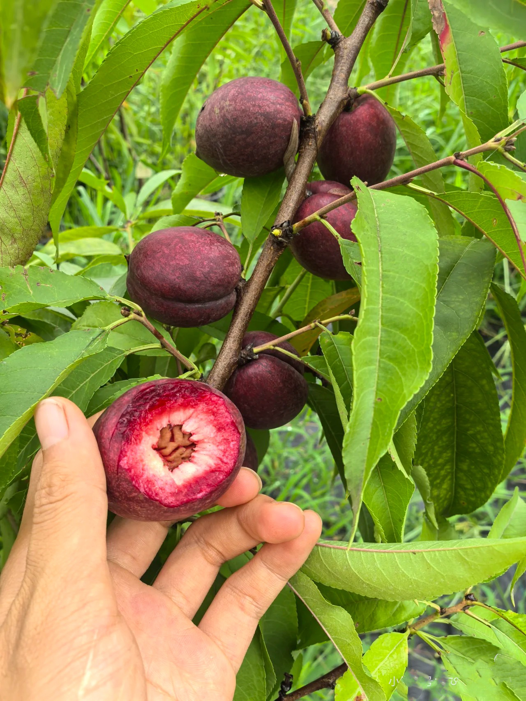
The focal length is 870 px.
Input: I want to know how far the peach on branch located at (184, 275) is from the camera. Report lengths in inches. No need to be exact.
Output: 14 in.
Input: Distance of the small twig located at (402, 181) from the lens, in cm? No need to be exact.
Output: 35 cm.
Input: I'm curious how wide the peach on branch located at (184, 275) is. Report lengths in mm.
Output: 47 mm.
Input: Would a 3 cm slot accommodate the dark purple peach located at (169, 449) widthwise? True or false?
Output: False.
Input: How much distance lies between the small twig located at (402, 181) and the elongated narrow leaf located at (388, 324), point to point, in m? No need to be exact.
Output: 0.10 m.
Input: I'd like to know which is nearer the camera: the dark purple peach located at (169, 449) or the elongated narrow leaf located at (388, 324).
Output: The elongated narrow leaf.
